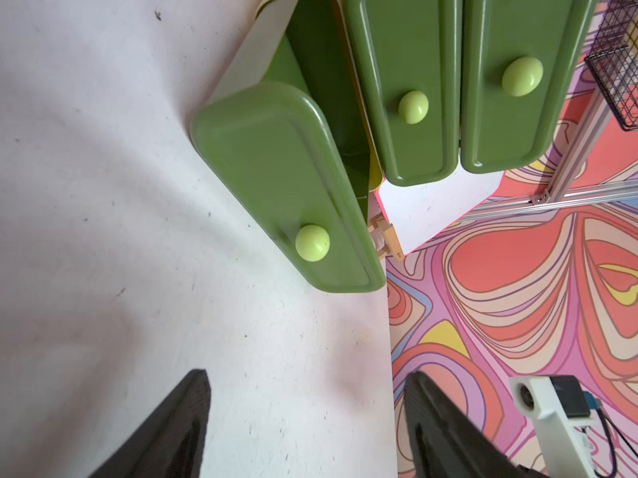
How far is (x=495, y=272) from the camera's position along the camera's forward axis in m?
0.720

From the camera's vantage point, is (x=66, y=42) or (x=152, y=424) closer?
(x=152, y=424)

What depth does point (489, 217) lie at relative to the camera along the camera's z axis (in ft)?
2.573

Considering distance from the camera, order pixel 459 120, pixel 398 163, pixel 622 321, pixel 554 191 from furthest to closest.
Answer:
1. pixel 554 191
2. pixel 622 321
3. pixel 398 163
4. pixel 459 120

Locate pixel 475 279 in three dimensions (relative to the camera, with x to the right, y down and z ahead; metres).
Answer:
(0.421, 0.101, 0.730)

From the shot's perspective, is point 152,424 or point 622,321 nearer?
point 152,424

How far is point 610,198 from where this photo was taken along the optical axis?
0.692 m

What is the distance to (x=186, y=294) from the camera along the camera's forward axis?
0.419 feet

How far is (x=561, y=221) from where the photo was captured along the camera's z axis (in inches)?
28.15

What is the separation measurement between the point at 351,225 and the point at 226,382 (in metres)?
0.113

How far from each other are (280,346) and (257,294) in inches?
1.84

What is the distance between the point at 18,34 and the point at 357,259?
0.191 m

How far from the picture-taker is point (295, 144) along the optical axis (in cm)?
12.8

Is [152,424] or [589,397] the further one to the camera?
[589,397]

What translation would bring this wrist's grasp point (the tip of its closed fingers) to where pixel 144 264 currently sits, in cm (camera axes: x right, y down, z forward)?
(-7.1, -3.9, 1.4)

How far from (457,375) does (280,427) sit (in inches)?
24.22

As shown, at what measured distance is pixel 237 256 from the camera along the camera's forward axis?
0.166m

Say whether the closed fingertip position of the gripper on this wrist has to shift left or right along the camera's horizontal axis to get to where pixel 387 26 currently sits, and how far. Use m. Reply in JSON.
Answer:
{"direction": "right", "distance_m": 0.049}

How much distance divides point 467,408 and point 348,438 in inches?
17.75

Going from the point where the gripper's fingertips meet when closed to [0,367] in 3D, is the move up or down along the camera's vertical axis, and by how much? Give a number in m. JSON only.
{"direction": "up", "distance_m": 0.017}

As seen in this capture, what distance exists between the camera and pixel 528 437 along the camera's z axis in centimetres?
56.4

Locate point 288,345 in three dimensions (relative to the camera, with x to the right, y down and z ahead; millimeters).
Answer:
(-24, 79, 213)

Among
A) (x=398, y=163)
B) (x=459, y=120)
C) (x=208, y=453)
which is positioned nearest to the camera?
(x=208, y=453)

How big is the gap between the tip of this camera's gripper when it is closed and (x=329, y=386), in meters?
0.208

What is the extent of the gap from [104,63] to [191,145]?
4.5cm

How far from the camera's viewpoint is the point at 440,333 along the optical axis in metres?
0.706

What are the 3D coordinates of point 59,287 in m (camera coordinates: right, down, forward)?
(-0.083, 0.014, 0.083)
